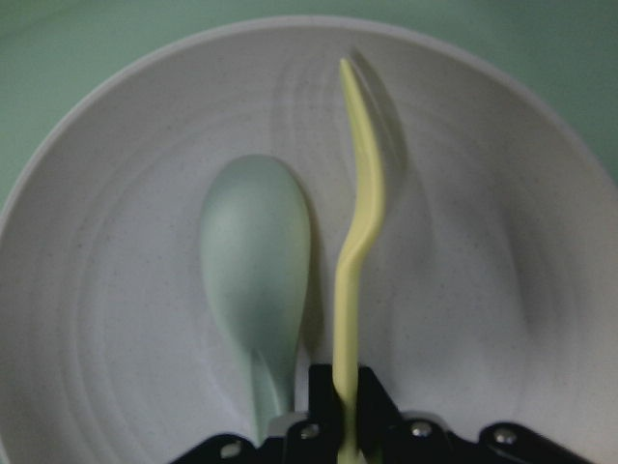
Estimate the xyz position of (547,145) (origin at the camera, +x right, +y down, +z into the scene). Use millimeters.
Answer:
(73, -27, 137)

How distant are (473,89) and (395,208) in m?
0.043

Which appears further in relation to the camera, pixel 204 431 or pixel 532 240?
pixel 204 431

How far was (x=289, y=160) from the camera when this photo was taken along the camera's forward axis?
14.9 centimetres

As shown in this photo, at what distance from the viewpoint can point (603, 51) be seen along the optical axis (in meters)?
0.140

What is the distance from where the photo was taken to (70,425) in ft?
0.511

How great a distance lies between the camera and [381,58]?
5.13 inches

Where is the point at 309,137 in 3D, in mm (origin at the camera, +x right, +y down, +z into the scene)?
(0, -31, 147)

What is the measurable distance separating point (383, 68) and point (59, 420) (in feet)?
0.520

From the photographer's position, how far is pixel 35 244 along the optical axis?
0.469ft

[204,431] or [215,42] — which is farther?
[204,431]

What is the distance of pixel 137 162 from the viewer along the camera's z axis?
0.478ft

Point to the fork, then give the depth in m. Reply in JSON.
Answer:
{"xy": [356, 243], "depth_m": 0.146}

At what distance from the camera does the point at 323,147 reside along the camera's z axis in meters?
0.148

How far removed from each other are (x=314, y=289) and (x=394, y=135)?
2.29 inches

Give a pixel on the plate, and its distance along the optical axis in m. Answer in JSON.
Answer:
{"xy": [502, 291], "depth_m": 0.147}

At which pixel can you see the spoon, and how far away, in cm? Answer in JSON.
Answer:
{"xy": [256, 251], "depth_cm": 14.6}

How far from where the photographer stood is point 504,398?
151 millimetres

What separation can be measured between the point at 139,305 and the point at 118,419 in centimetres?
4.2
